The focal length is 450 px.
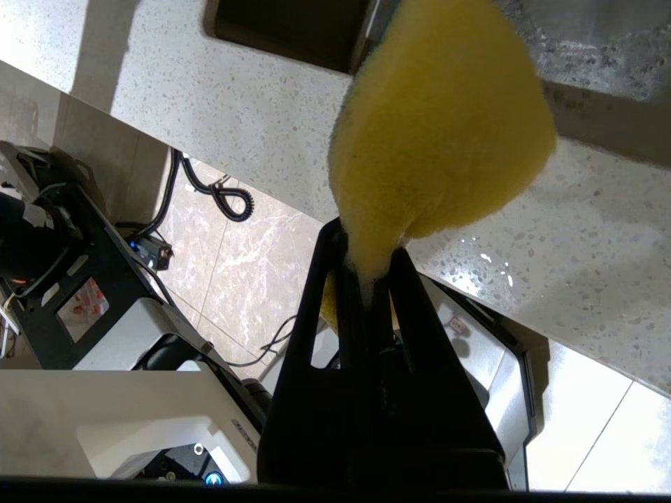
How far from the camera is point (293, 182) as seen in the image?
353 millimetres

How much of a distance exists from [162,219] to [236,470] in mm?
1541

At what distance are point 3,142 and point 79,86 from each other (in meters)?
1.98

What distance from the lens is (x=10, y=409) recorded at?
0.707 ft

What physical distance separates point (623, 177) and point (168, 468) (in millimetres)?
441

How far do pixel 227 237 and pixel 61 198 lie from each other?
1.04m

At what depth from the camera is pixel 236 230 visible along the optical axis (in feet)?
5.07

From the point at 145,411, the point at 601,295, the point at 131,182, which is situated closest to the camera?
the point at 601,295

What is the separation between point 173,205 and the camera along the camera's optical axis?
1711 millimetres

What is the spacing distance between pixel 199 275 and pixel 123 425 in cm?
142.2

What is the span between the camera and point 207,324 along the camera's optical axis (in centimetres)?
164.2

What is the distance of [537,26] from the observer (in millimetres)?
440

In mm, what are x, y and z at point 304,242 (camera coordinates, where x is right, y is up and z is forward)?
(-100, 28, 1400)

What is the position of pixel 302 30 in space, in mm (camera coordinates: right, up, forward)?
(-38, 244, 497)

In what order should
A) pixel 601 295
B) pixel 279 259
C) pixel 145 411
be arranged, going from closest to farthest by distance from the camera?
1. pixel 601 295
2. pixel 145 411
3. pixel 279 259

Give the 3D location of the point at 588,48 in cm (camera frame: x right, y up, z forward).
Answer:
(23.0, 18.5, 42.0)

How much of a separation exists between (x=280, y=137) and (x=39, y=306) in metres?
0.37

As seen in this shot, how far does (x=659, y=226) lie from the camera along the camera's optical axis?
22.6 centimetres

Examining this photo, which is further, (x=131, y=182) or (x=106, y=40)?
(x=131, y=182)

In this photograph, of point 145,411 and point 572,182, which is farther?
point 145,411

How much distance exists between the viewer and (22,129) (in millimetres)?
2296

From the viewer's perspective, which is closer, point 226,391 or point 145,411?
point 145,411

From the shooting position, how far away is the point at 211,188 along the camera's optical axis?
1580mm
